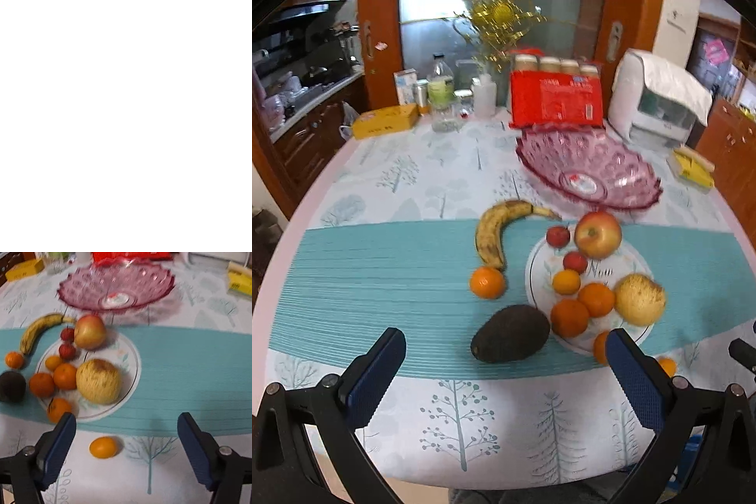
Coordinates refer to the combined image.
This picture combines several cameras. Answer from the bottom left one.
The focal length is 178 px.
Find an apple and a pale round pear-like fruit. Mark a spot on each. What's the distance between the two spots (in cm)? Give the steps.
Apple: pixel (90, 332), depth ≈ 29.6 cm
Pale round pear-like fruit: pixel (98, 381), depth ≈ 23.3 cm
Difference across the image ≈ 8.3 cm
Depth difference = 29.6 − 23.3 = 6.3 cm
Distance = √(difference across the image² + depth difference²) = √(8.3² + 6.3²) = 10.4 cm
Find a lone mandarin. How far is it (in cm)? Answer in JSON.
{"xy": [103, 447], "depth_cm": 21.1}
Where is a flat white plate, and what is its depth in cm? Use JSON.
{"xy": [129, 368], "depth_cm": 31.0}
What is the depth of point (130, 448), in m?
0.232
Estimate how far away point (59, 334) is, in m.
0.375
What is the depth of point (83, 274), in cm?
43.2
